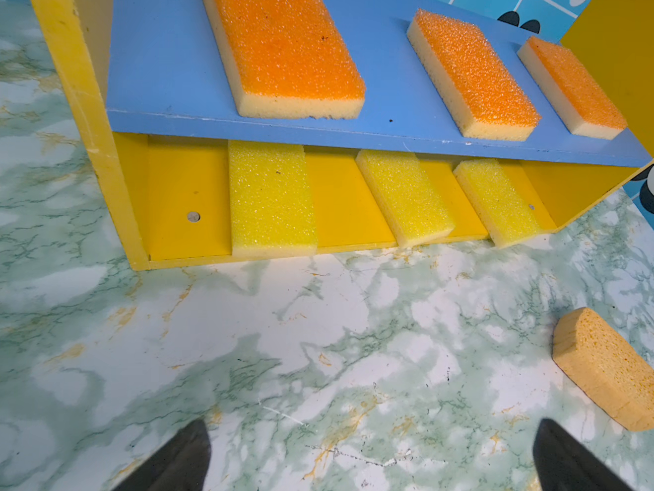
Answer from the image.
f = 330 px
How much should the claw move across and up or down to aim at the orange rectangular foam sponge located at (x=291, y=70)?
2in left, 3in up
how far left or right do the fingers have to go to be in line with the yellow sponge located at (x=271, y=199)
3in left
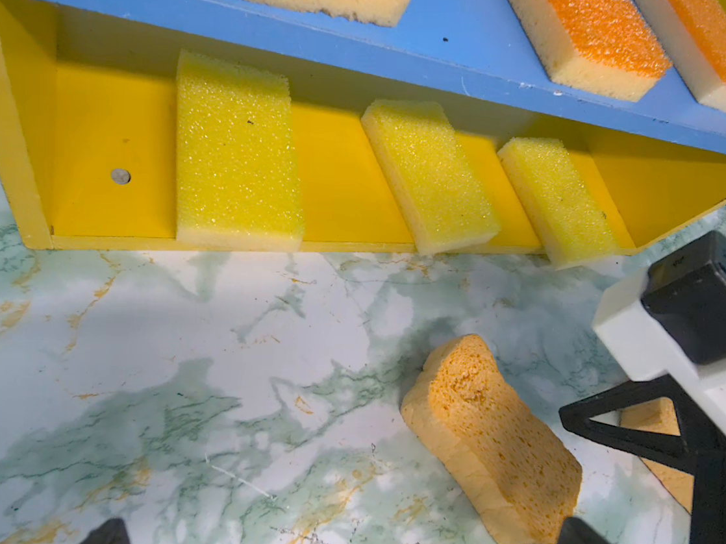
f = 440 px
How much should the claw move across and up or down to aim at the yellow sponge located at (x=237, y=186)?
2in left, 1in up
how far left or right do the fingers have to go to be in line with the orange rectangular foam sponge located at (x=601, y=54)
5in right
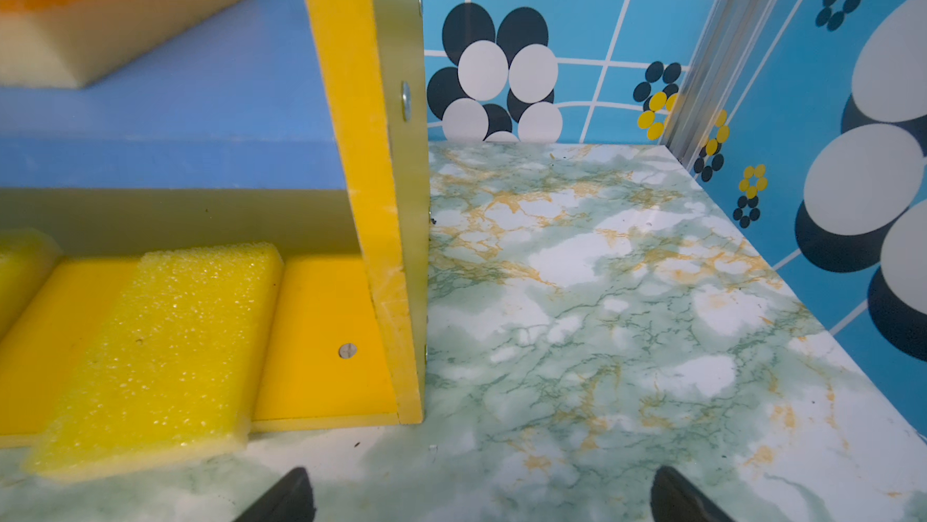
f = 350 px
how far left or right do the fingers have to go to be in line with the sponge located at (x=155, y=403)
5in left
